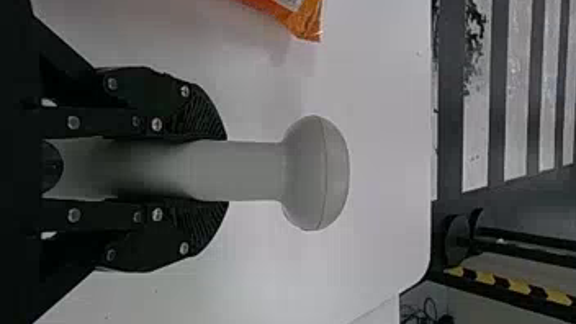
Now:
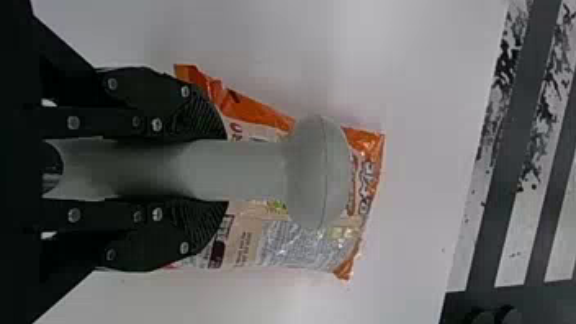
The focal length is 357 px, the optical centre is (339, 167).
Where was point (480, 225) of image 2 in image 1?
[437, 132]
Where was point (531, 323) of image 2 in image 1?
[499, 221]
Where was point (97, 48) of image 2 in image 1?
out of view
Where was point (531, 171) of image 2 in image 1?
[472, 73]
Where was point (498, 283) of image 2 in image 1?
[465, 188]
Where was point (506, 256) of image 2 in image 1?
[467, 160]
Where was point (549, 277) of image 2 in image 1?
[507, 176]
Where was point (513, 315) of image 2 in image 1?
[483, 215]
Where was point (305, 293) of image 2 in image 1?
[271, 74]
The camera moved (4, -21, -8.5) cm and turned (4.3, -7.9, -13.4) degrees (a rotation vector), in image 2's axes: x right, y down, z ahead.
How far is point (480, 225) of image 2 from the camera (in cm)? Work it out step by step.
Match in image 1: (437, 132)
Lens distortion: small
With the camera's turn undone = (437, 132) rotated by (-4.3, 7.9, 13.4) degrees = (494, 188)
Shift in y = 188 − 225 = -37 px
Pixels from centre = 188 − 167 = 21 px
Depth = (focal length × move down − pixels from centre × move ahead) ÷ shift = (357 × (-21) − 21 × (-8.5)) ÷ (-37) = (-7497 − (-178.5)) ÷ (-37) = -7318.5 ÷ (-37) = 197.8 cm
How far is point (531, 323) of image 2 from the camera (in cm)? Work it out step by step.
Match in image 1: (499, 221)
Lens distortion: small
With the camera's turn undone = (499, 221) rotated by (-4.3, 7.9, 13.4) degrees = (543, 299)
Shift in y = 299 − 323 = -24 px
Pixels from centre = 299 − 167 = 132 px
Depth = (focal length × move down − pixels from centre × move ahead) ÷ shift = (357 × (-21) − 132 × (-8.5)) ÷ (-24) = (-7497 − (-1122)) ÷ (-24) = -6375 ÷ (-24) = 265.6 cm
